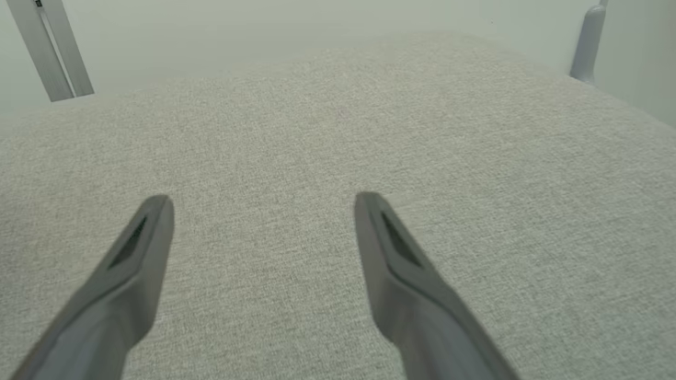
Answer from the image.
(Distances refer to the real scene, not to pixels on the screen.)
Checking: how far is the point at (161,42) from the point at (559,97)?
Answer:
I get 0.582 metres.
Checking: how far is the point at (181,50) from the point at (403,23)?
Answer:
I get 0.397 metres.
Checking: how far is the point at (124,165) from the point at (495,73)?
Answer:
I get 0.329 metres.
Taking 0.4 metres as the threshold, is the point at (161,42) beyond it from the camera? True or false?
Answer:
True.
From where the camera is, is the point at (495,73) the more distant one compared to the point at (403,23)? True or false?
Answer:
False.
